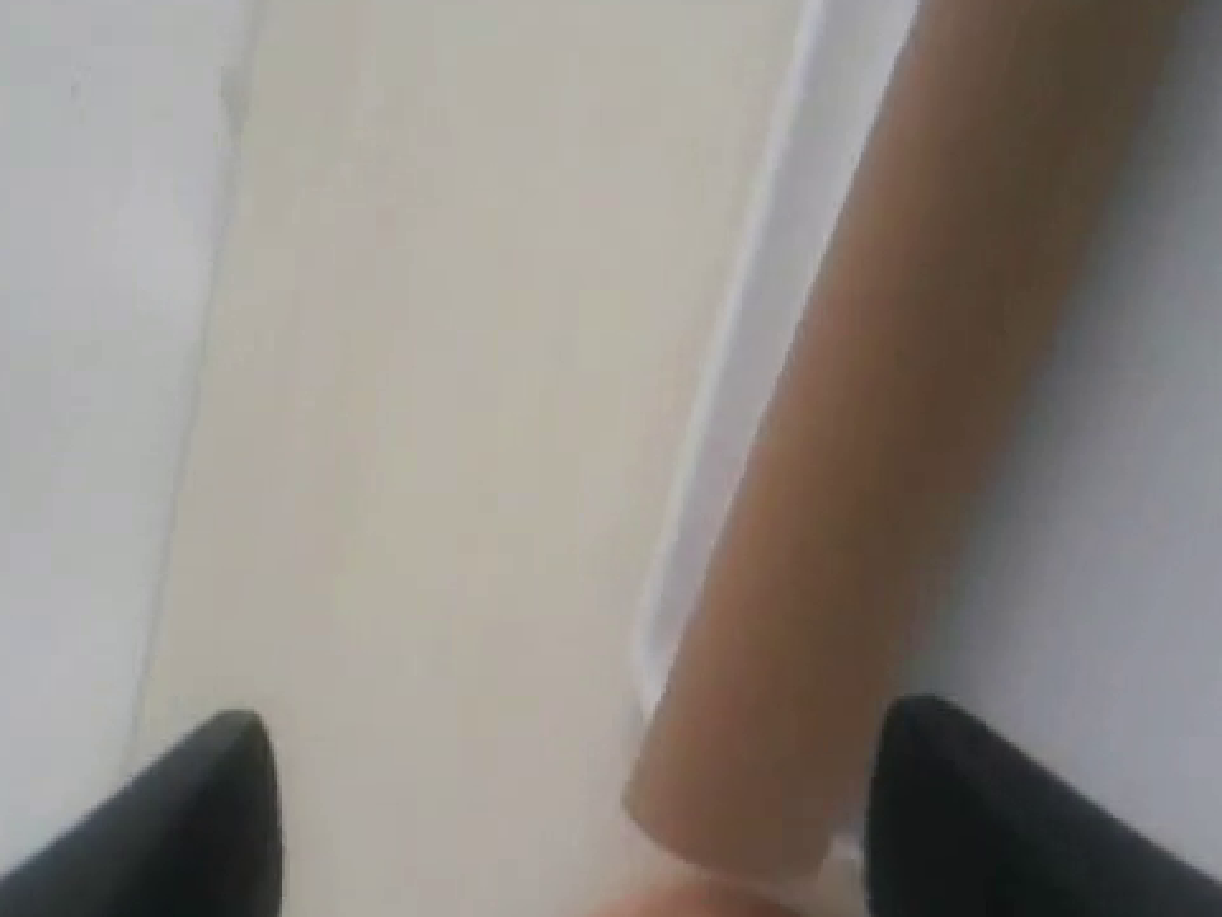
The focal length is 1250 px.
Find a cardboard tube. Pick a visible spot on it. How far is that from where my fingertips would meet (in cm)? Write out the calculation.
Where the fingertips would meet: at (591, 851), depth ≈ 12.0 cm
Cardboard tube: at (1027, 67), depth ≈ 24.9 cm
Ahead = object depth - fingertip depth = 24.9 - 12.0 = 12.9 cm
Right of the fingertips ≈ 8.8 cm
Down from the fingertips ≈ -12.1 cm
Straight-line distance = √(ahead² + right² + down²) = √(12.9² + 8.8² + (-12.1)²) = 19.8 cm
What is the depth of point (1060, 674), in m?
0.284
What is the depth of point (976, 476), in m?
0.276
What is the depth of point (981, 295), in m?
0.260
